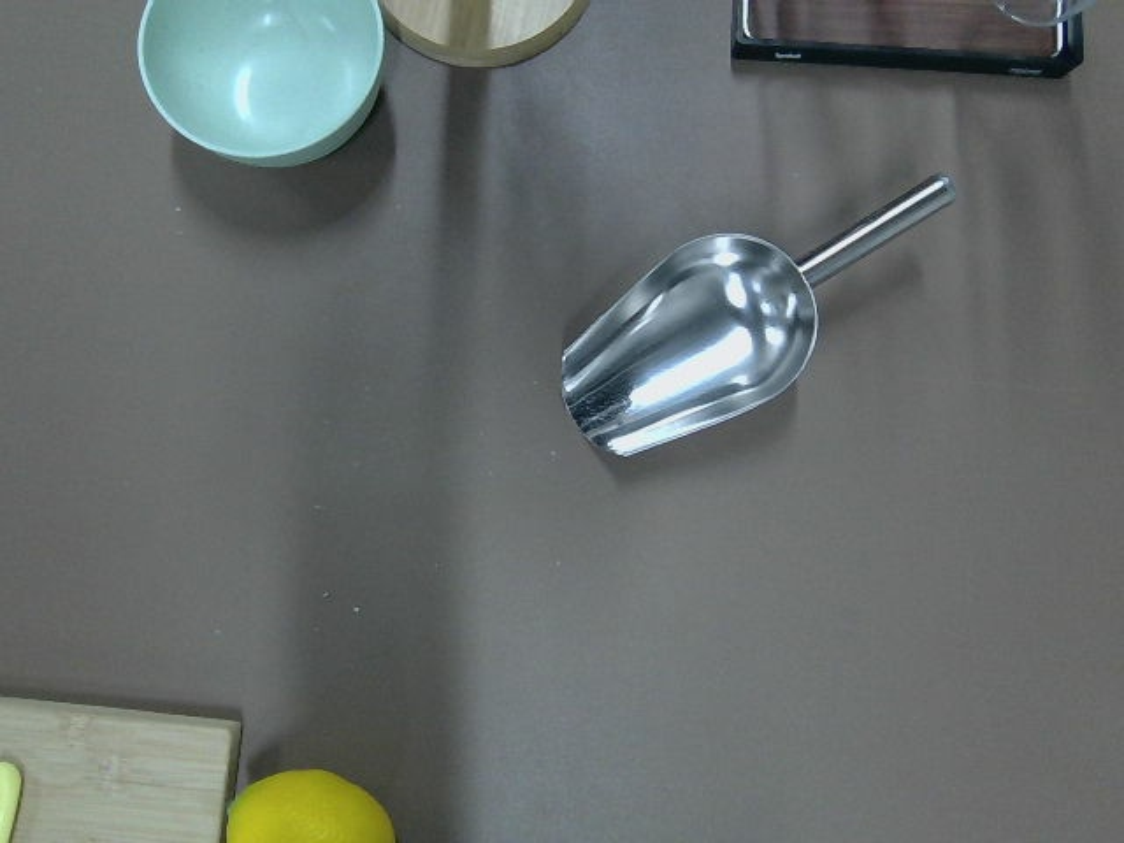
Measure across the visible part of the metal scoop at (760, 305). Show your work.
Actual size ≈ 19.9 cm
Endpoints: (565, 403), (887, 242)
Apparent size = √((887 − 565)² + (403 − 242)²) = 360 px
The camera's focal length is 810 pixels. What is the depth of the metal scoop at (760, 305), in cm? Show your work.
Distance from the camera = focal length × actual size ÷ apparent size = 810 × 19.9 ÷ 360 = 44.8 cm
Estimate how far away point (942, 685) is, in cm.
46.0
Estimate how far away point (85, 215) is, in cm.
48.9
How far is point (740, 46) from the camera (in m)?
0.497
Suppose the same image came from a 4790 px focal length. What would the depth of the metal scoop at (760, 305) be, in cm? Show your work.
Distance from the camera = focal length × actual size ÷ apparent size = 4790 × 19.9 ÷ 360 = 264.8 cm
